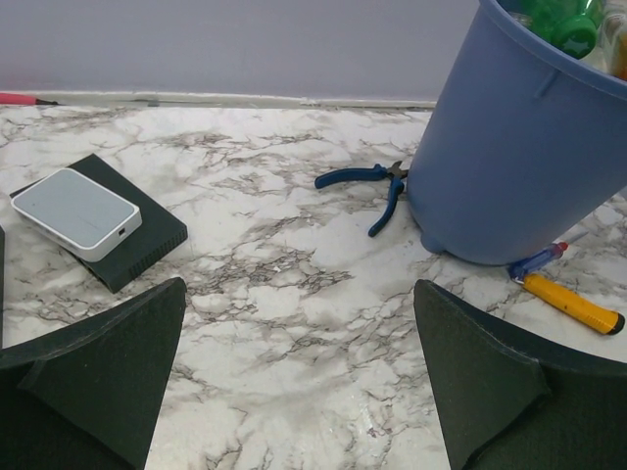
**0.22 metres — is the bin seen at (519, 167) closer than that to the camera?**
Nope

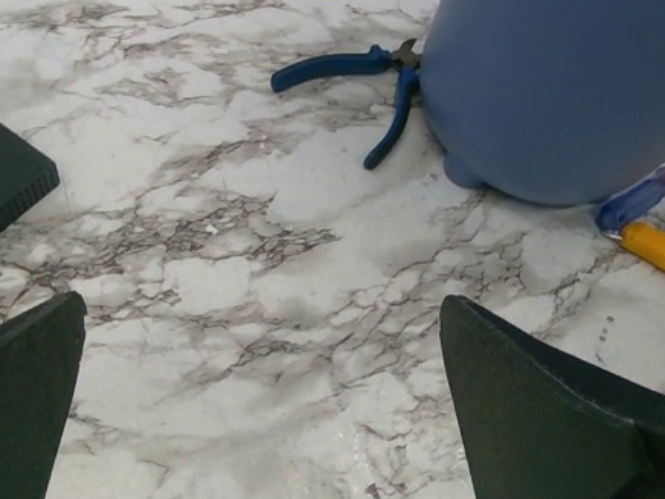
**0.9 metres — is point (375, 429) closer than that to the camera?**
Yep

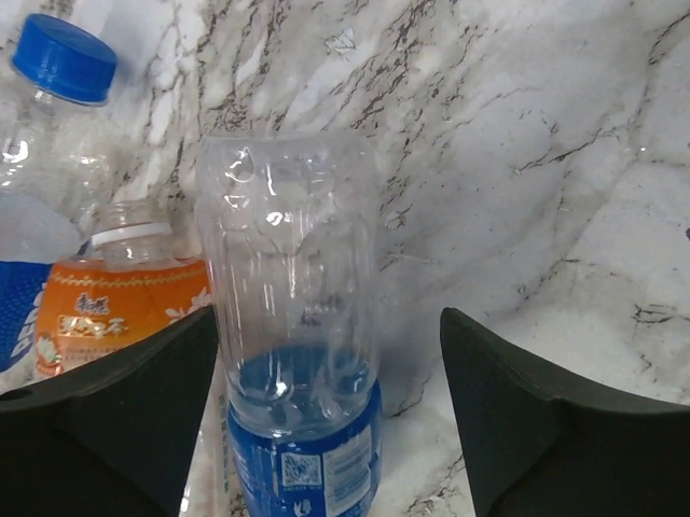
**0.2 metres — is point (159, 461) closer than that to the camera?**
Yep

